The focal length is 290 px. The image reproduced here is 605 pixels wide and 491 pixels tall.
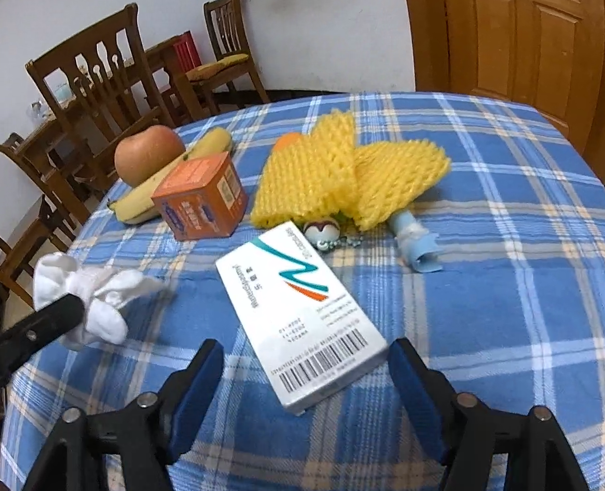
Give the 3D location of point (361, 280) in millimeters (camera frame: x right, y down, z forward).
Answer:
(31, 18, 146)

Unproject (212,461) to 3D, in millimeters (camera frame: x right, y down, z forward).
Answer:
(-42, 98, 98)

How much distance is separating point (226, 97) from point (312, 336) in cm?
224.1

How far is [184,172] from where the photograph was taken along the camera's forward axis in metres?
0.182

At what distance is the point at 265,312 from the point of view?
4.89 inches

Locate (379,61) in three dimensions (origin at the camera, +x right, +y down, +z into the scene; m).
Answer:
(0.369, -0.903, 1.147)

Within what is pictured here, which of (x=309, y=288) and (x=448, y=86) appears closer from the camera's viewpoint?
(x=309, y=288)

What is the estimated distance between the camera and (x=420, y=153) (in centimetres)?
15.4

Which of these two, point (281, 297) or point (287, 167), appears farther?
point (287, 167)

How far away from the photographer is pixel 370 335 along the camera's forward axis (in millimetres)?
107

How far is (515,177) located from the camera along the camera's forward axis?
0.173m

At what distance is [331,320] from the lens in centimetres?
11.5

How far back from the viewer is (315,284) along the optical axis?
0.128 metres

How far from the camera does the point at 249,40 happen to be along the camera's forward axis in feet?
4.819

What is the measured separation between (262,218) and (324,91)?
1.610 metres

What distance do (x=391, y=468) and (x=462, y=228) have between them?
0.135 m

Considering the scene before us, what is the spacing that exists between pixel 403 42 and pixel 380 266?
131.4 centimetres

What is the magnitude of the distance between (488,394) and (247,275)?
0.128 meters

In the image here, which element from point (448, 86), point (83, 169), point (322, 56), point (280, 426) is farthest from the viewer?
point (322, 56)

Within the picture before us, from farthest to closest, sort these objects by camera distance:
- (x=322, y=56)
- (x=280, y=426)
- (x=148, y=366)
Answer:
(x=322, y=56) > (x=148, y=366) > (x=280, y=426)

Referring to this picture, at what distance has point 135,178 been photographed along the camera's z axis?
9.56 inches

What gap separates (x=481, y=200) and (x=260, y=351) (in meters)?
0.166

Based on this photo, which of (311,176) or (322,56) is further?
(322,56)
